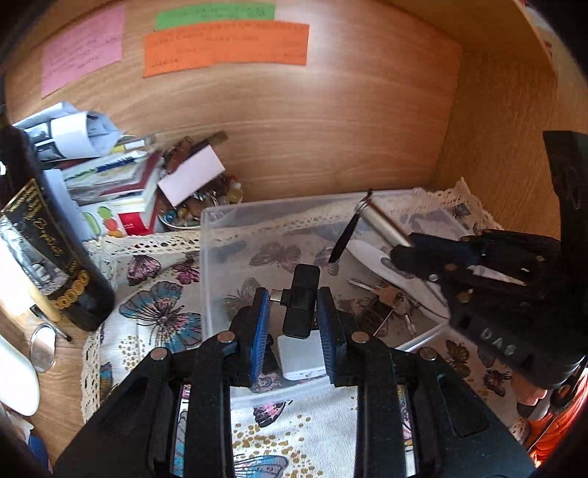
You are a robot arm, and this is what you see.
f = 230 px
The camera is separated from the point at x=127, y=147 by 17.9 centimetres.
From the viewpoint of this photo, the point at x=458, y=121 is 31.0 centimetres away.
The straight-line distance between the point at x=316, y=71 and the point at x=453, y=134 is 30.5 centimetres.
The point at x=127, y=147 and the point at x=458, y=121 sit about 53.5 centimetres from each other.
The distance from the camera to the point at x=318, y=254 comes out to 25.3 centimetres.
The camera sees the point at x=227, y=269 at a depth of 22.8 centimetres.
